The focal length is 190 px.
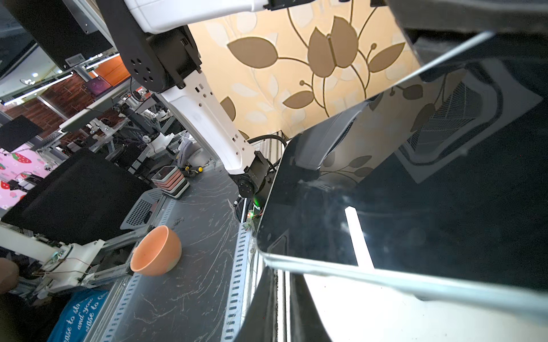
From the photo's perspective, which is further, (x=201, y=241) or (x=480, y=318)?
(x=201, y=241)

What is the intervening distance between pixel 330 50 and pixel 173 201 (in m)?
0.769

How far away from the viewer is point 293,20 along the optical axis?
0.519 m

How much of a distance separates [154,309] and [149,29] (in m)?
0.562

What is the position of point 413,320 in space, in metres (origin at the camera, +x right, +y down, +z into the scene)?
(0.185, 0.196, 0.262)

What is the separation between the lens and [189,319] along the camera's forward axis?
41.3 cm

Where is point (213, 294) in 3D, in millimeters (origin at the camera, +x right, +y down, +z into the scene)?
(-144, 263, 425)

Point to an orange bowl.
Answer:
(155, 251)

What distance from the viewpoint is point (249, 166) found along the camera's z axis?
0.409 meters

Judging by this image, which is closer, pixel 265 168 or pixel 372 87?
pixel 265 168

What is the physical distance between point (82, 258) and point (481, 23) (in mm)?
1039

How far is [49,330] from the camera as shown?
0.649 metres

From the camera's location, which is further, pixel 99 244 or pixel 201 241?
pixel 99 244

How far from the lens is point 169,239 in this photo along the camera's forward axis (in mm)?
510

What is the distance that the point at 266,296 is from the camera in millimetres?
74

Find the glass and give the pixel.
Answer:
[415, 192]

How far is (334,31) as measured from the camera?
53.8 centimetres

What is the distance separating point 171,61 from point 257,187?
266 millimetres

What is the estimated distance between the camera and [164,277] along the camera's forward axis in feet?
1.725
